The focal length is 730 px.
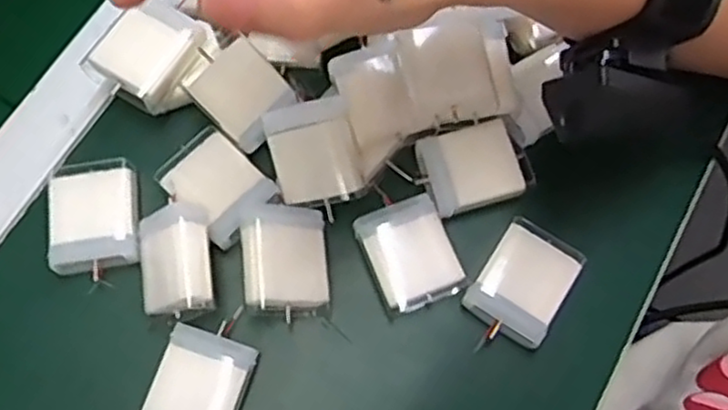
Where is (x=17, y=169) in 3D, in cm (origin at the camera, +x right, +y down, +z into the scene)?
(-18.2, -1.9, 38.0)

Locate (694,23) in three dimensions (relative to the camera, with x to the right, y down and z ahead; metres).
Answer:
(0.137, -0.075, 0.301)

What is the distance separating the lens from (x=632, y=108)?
12.30 inches

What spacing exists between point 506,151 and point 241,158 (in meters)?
0.136

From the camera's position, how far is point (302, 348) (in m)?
0.357

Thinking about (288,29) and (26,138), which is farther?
(26,138)

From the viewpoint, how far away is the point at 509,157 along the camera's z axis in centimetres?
37.3

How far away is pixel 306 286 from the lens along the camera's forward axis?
1.139ft

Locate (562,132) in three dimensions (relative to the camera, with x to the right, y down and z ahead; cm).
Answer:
(8.6, -3.1, 31.3)

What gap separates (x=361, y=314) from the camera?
36.3cm

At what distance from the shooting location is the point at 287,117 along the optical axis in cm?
35.8

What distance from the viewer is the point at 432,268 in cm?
35.6

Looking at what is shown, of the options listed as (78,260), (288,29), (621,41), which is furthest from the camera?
(78,260)

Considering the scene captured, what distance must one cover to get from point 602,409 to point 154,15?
33.8cm

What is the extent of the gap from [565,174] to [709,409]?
14.0 centimetres

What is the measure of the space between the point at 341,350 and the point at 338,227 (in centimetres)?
6.1

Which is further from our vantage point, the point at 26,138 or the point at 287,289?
the point at 26,138

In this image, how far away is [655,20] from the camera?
296 millimetres

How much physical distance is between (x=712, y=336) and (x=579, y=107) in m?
0.151

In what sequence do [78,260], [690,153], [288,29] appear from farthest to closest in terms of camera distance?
1. [690,153]
2. [78,260]
3. [288,29]

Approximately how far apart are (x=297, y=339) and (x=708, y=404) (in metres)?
0.183

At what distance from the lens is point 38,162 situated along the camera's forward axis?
379 mm

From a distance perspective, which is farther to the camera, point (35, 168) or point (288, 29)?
point (35, 168)
